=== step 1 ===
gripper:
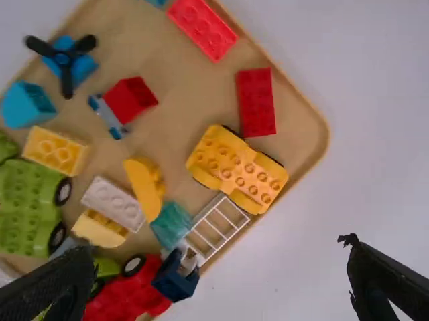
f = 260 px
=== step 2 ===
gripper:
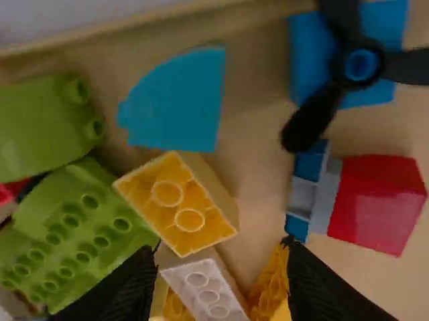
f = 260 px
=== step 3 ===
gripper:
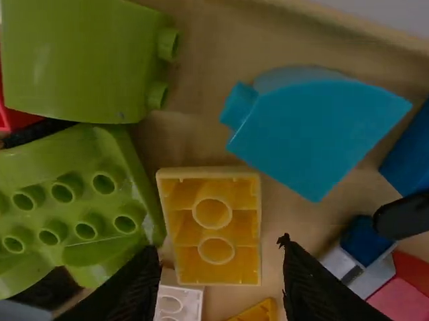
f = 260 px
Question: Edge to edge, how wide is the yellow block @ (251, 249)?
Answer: approximately 3.1 centimetres

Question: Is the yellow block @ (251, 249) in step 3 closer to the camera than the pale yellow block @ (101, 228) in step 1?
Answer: yes

